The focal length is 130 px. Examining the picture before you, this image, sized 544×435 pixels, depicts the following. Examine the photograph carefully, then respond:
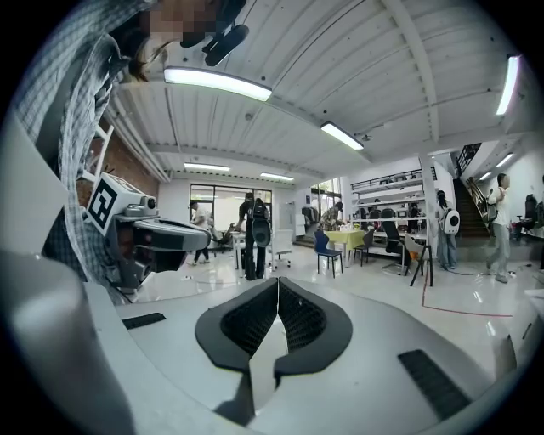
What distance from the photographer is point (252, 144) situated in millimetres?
2796

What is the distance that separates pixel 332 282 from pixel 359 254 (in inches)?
75.95

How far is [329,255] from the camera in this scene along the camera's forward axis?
210.3cm

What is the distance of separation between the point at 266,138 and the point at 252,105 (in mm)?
944

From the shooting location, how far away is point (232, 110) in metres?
1.717

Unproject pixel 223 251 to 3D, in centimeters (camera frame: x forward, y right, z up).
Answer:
(424.0, -188.9, -120.8)

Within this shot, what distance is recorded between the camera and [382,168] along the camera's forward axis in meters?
5.550

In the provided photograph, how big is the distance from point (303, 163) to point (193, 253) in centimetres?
460.3

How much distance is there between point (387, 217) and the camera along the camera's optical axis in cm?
252.2

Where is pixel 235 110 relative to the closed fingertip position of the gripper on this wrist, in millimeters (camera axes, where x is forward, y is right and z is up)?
(1618, -692, 1831)

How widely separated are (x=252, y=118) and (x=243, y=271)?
290.9 cm

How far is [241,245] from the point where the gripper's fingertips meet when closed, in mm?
2405

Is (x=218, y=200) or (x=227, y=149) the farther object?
(x=218, y=200)

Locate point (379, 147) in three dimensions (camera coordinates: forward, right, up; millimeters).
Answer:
(2545, 2634, 1807)

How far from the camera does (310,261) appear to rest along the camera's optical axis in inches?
121.61

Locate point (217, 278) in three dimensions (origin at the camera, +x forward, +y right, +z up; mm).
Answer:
(2119, -1102, -1120)

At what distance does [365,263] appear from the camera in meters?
2.467

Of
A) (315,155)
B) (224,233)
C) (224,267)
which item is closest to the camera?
(224,267)

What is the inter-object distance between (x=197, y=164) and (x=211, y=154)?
0.483 meters

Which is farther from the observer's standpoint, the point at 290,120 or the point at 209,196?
the point at 209,196

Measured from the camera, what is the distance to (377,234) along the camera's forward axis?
271.5 centimetres

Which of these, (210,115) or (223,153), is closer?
(210,115)

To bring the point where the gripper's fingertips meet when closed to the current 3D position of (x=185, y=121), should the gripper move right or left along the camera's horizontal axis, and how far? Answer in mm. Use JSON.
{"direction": "left", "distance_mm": 1663}

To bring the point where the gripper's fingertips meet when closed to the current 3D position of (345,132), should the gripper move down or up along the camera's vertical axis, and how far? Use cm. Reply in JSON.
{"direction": "up", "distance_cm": 150.6}

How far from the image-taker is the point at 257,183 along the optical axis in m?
5.291

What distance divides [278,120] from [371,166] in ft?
10.108

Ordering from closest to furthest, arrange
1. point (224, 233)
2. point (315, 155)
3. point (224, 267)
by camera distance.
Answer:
point (224, 267)
point (315, 155)
point (224, 233)
